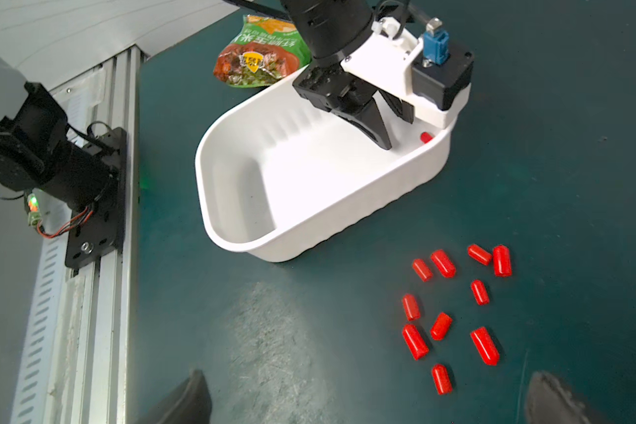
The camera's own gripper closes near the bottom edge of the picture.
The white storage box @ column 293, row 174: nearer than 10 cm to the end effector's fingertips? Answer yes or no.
no
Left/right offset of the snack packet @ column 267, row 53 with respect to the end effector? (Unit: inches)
left: 5.0 in
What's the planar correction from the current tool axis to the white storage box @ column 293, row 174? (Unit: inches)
left: 3.3 in, down: 2.1 in
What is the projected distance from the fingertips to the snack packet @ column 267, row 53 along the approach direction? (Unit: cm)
~40.8 cm
